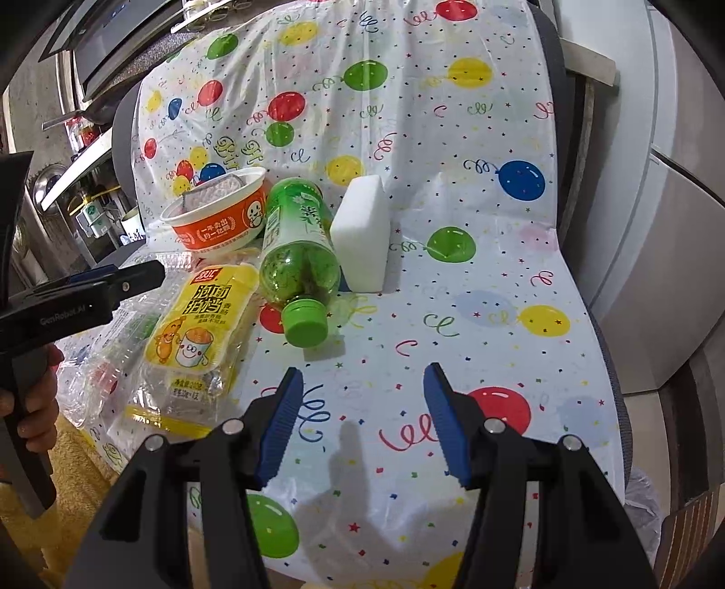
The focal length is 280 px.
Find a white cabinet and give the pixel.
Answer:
(670, 226)

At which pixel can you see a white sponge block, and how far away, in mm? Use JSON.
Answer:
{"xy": [362, 231], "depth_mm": 203}

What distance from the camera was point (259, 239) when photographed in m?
0.330

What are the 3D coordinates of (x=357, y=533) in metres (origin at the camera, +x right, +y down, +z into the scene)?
(-0.003, 0.121, 0.112)

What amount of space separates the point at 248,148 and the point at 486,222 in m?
0.321

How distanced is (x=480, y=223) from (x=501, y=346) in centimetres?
15.2

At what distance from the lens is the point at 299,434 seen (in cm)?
15.8

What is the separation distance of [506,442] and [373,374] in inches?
4.94

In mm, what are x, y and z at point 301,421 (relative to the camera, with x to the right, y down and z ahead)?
(-39, 74, 164)

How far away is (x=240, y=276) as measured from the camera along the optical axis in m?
0.248

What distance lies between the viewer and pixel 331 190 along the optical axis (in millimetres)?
322

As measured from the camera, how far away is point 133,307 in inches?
10.02

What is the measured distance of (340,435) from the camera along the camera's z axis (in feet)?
0.510

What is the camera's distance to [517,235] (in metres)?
0.265

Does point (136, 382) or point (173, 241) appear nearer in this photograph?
point (136, 382)

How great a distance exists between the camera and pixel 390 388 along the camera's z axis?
0.177 meters

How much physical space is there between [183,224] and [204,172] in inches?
5.98

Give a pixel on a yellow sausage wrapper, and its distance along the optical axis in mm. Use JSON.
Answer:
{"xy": [199, 312], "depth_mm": 210}

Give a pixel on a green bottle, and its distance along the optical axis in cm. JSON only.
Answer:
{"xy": [298, 244], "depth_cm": 20.2}

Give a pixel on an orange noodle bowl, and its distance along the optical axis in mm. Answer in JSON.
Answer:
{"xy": [217, 217], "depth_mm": 258}

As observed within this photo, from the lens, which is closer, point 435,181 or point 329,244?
point 329,244
